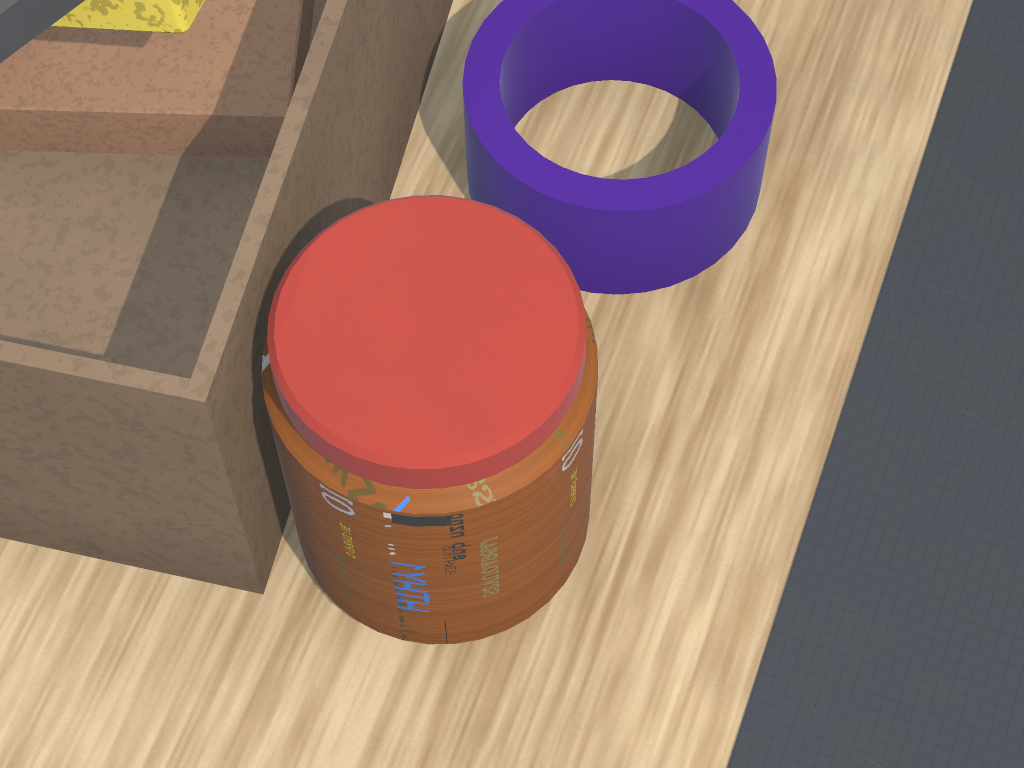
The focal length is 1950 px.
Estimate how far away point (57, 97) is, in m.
0.64
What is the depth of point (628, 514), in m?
0.60
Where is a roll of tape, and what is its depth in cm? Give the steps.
Pixel: (620, 214)
Endpoints: (466, 147), (767, 147)
Apparent span = 767 - 466 = 301 px
True span ≈ 9.5 cm
Depth = focal length * true span / apparent span = 1950 * 9.5 / 301 = 61.5 cm
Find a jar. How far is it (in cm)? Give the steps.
Pixel: (434, 415)
Endpoints: (269, 419), (594, 419)
Apparent span = 594 - 269 = 325 px
True span ≈ 8.5 cm
Depth = focal length * true span / apparent span = 1950 * 8.5 / 325 = 51.0 cm
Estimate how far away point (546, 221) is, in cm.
60.9
